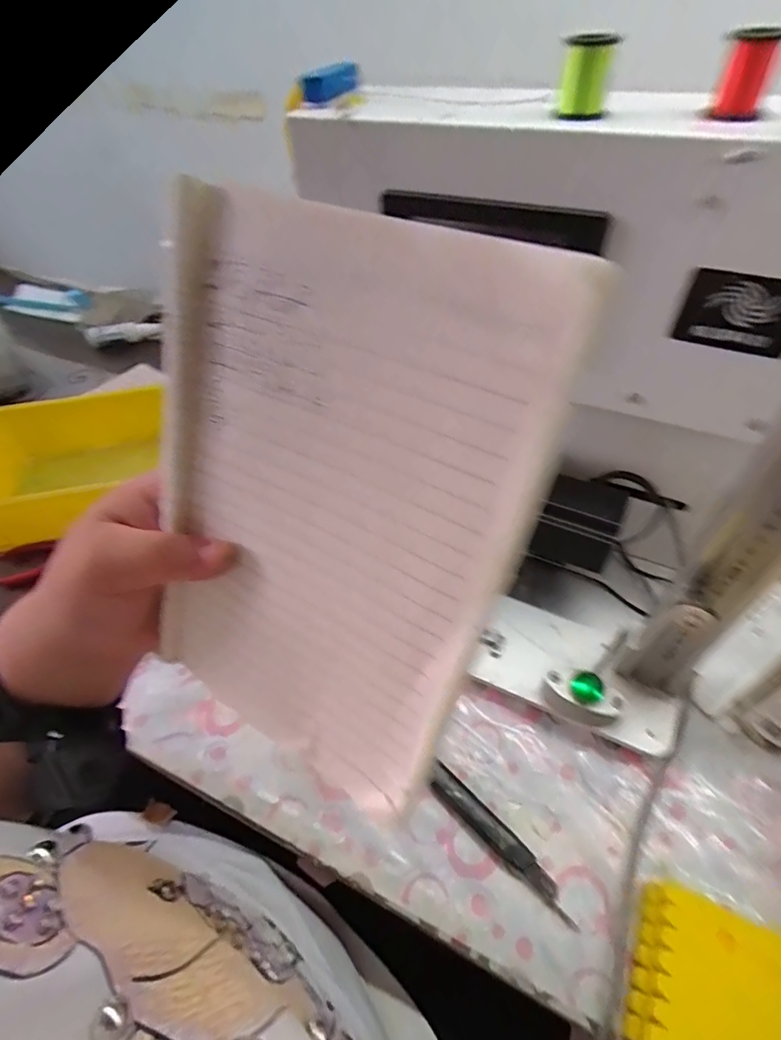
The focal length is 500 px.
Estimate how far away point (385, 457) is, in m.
0.173
